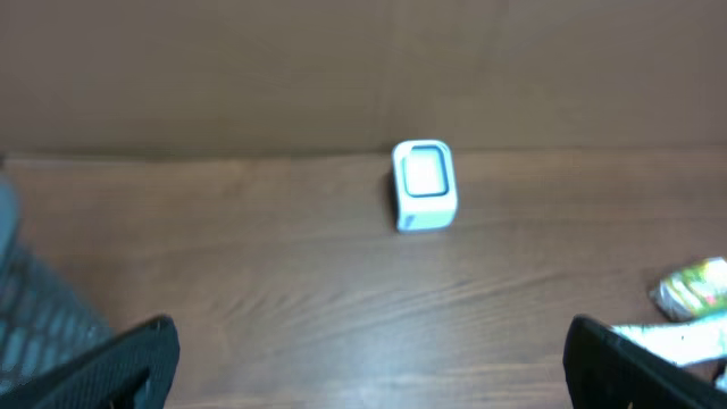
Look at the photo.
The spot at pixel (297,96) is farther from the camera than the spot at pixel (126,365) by forty-eight centimetres.
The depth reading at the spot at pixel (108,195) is fifty-eight centimetres.
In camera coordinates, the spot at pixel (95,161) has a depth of sixty-two centimetres.
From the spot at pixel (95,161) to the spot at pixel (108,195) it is eight centimetres.
